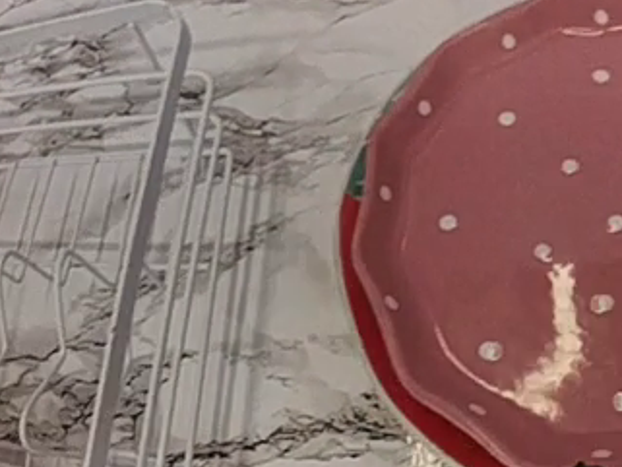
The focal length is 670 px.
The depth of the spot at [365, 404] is 11.3 in.
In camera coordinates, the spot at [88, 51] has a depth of 16.6 in.
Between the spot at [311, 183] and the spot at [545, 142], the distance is 5.0 in.
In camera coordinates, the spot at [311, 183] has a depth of 13.2 in.
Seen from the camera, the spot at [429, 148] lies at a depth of 10.3 in.
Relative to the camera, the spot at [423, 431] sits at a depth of 8.6 in.
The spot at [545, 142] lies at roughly 9.7 in from the camera.
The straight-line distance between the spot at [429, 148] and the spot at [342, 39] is 5.1 in.
